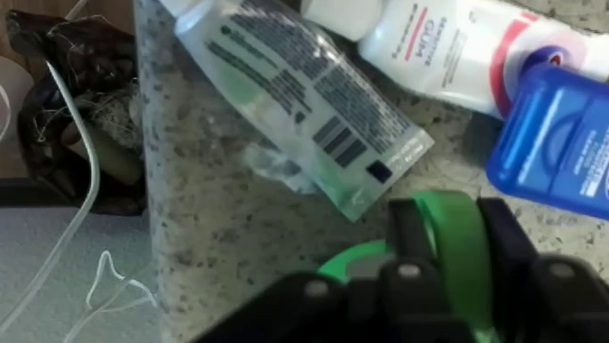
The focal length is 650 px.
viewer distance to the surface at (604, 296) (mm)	118
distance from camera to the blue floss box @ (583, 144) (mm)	189
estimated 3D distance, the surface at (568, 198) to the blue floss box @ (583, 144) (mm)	17
